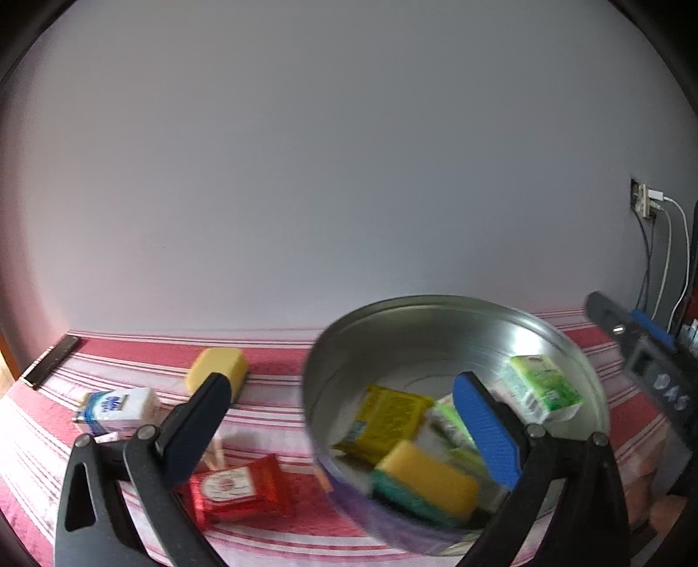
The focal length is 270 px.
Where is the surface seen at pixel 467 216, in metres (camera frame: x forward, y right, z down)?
(0.311, 0.161, -0.106)

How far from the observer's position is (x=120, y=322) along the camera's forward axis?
1.127 feet

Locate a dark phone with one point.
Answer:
(52,362)

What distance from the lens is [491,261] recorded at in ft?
1.109

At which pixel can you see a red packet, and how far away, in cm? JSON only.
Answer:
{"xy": [240, 488], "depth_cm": 13.3}

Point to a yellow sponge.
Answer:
(219, 367)

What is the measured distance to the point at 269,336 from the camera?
347mm

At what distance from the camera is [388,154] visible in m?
0.276

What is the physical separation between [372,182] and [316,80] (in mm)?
144

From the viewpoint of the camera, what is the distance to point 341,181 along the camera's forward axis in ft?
0.949

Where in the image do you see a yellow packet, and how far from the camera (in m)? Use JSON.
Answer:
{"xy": [384, 418], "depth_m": 0.192}

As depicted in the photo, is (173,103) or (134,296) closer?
(173,103)

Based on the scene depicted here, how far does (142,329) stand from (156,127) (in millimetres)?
315

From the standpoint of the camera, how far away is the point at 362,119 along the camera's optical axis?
0.256 m

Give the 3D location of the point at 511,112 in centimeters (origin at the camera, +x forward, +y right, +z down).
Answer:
(24.1, 22.5, -24.9)

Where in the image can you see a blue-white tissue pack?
[117,405]

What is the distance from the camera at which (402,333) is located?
27.2 centimetres

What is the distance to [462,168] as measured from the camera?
284 mm

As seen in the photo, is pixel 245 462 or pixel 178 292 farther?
pixel 178 292

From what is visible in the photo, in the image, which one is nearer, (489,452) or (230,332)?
(489,452)

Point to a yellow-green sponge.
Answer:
(428, 479)

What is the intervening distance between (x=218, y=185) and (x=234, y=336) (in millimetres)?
202

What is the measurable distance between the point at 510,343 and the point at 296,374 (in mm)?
237
